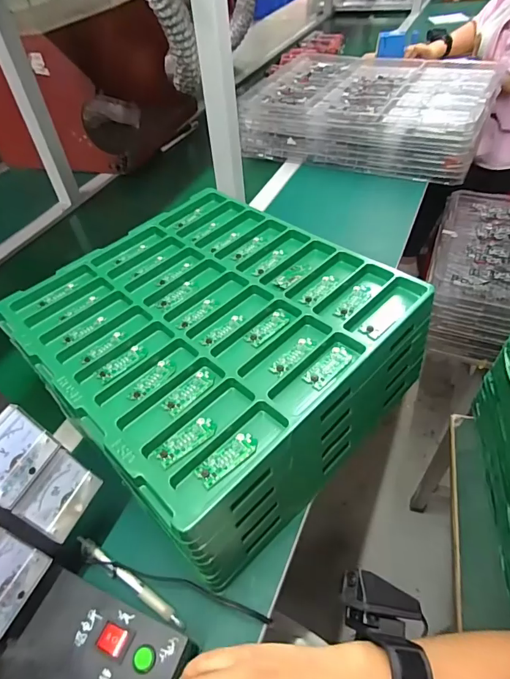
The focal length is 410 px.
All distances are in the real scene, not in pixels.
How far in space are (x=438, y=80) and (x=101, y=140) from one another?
977mm

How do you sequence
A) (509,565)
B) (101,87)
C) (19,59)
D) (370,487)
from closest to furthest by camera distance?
(509,565) → (19,59) → (370,487) → (101,87)

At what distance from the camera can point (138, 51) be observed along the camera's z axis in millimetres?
1183

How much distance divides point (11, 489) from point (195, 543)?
15.7 cm

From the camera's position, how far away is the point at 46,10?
0.917 meters

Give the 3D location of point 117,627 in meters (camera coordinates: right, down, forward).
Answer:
(-0.115, 0.241, 0.332)

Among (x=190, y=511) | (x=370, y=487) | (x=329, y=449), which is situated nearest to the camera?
(x=190, y=511)

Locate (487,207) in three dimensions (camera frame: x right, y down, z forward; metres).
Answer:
(0.576, -0.327, 1.033)

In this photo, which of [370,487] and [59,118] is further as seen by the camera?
[370,487]

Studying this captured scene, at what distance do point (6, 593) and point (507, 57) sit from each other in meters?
1.585

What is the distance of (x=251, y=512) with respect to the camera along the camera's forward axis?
36.5cm

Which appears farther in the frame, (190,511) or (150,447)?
(150,447)

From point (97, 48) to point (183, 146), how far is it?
15.61 inches

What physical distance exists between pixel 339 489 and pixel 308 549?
183mm

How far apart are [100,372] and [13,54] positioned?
71.8cm

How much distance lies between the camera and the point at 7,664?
327 millimetres

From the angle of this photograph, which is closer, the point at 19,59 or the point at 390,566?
the point at 19,59

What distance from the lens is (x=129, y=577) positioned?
1.312 feet

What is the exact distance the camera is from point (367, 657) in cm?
28.9

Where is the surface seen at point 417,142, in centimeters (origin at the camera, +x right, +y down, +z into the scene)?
(35.3, -42.8, 90.9)

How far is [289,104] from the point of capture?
3.314ft

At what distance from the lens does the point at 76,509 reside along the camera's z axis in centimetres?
37.4

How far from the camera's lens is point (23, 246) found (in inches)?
35.21
